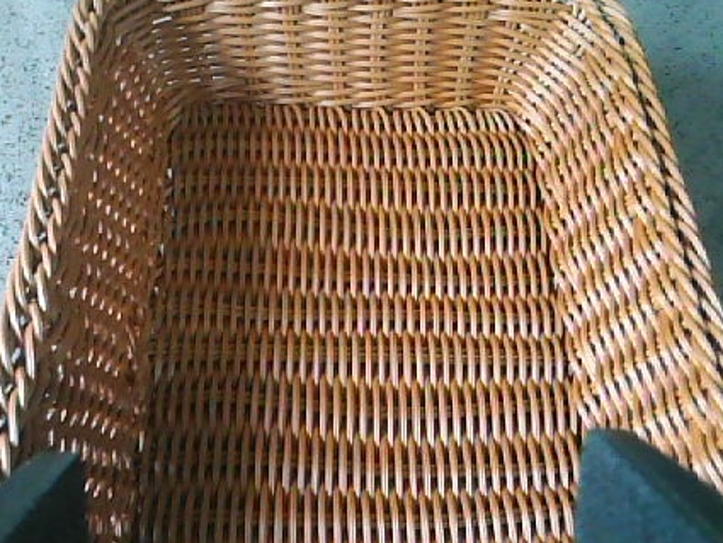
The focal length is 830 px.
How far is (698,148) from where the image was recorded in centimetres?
42.5

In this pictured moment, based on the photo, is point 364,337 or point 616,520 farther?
point 364,337

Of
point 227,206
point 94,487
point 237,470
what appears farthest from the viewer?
point 227,206

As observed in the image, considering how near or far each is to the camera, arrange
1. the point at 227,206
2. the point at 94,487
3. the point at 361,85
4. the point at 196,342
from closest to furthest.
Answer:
the point at 94,487
the point at 196,342
the point at 227,206
the point at 361,85

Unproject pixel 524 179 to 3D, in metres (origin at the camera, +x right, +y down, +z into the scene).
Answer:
(0.076, -0.043, 0.389)

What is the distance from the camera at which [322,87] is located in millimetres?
405

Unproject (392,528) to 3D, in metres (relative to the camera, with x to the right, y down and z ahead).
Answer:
(0.011, 0.092, 0.298)

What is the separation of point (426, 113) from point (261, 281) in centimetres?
12.2

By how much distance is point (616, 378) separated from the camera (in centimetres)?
31.5

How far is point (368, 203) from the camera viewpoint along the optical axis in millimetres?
376

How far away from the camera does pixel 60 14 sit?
17.75 inches

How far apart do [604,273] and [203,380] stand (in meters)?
0.165

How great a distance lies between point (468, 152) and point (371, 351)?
0.380ft

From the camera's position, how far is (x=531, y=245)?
14.56 inches

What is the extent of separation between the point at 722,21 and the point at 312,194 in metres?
0.273

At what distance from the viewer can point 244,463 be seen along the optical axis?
30.7 centimetres

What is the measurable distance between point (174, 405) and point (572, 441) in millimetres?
153

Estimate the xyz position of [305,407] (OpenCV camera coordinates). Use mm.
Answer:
(-22, 52, 320)

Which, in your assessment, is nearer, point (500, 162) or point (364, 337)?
point (364, 337)

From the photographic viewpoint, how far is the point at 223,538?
0.962 feet

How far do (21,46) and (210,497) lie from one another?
271mm

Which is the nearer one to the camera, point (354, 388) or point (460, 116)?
point (354, 388)

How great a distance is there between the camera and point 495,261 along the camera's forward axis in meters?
0.364
